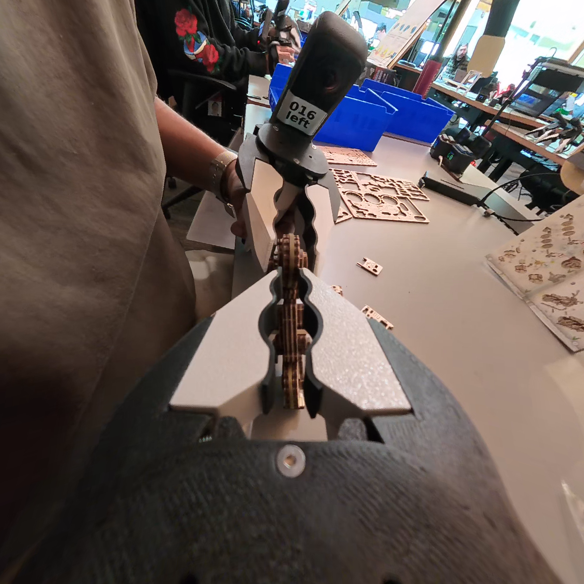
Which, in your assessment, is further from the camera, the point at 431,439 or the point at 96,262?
the point at 96,262

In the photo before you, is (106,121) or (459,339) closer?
(106,121)

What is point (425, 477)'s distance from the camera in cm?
4.8

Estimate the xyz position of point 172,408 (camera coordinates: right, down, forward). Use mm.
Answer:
(-31, 30, 64)

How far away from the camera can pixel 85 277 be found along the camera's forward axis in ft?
0.399

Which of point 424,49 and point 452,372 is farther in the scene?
point 424,49

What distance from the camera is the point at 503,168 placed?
6.684 feet

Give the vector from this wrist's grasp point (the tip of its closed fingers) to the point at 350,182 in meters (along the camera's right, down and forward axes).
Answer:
(0.121, -0.212, 0.355)

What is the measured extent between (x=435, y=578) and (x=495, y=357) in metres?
0.323

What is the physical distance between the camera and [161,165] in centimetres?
19.9

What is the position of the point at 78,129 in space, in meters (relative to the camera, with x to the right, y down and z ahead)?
(-0.109, -0.083, 0.125)

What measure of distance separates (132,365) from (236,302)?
0.407 ft

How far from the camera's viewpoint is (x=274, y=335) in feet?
0.715

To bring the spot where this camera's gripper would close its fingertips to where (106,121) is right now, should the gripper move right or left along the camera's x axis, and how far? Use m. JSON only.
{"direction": "left", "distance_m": 0.108}

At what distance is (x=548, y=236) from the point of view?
14.12 inches

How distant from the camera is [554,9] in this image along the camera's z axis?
437.7cm

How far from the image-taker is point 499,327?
31.7 cm

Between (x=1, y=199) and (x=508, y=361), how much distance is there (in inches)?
16.61

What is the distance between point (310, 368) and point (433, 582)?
0.149 feet

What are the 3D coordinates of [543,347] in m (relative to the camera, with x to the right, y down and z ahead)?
(0.320, 0.070, 0.312)

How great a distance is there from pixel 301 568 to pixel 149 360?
0.185 meters

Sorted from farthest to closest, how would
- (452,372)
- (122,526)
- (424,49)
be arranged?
1. (424,49)
2. (452,372)
3. (122,526)

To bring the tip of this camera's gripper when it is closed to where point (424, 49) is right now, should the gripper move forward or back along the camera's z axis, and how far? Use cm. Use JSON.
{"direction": "forward", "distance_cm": 400.9}

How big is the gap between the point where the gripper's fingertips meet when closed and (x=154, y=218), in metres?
0.112

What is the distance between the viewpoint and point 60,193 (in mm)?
113

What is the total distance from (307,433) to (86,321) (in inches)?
6.35

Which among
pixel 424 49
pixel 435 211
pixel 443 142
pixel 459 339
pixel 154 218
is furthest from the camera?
pixel 424 49
